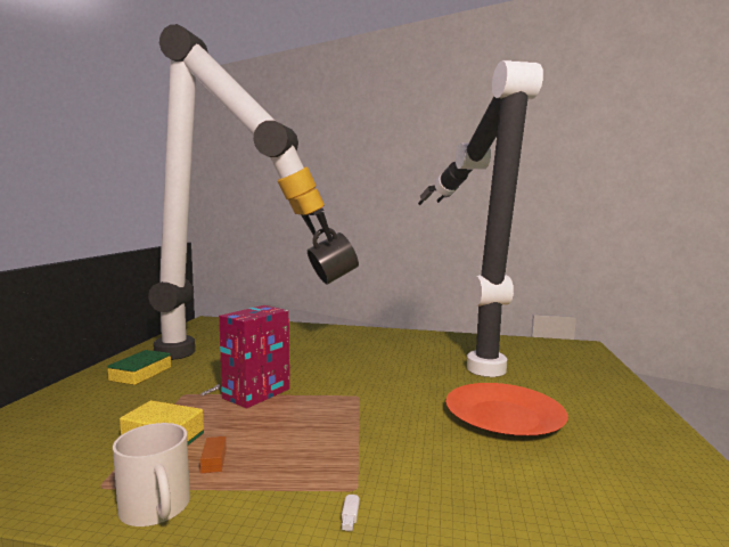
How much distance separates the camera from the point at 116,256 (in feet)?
3.608

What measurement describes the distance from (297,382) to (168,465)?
0.418m

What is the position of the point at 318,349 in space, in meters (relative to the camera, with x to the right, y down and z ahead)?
(-0.114, 0.187, 1.134)

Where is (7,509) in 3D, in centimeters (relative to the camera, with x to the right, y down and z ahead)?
(-42.1, 27.9, 54.1)

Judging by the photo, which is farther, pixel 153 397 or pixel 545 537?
pixel 153 397

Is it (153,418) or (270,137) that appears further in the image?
(270,137)

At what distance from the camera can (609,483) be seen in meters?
0.608

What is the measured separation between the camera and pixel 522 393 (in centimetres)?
85.2

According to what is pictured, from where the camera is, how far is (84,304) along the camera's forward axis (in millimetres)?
1008

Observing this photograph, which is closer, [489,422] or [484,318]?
[489,422]

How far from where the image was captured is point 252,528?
51.7 centimetres

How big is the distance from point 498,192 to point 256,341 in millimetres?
539

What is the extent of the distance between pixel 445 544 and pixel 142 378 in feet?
2.248

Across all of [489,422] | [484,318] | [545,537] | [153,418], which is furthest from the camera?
[484,318]

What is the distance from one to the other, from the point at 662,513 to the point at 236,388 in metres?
0.649

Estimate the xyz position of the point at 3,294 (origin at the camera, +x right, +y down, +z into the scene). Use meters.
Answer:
(-0.647, 0.038, 0.823)

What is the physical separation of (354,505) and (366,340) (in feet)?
2.231

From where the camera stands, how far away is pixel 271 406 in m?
0.819

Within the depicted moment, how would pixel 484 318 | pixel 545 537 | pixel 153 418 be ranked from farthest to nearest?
pixel 484 318 → pixel 153 418 → pixel 545 537

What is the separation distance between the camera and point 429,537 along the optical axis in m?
0.507

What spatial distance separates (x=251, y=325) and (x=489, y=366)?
19.61 inches

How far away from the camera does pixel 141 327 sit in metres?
1.202

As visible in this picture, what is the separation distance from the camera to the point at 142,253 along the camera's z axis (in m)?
1.194
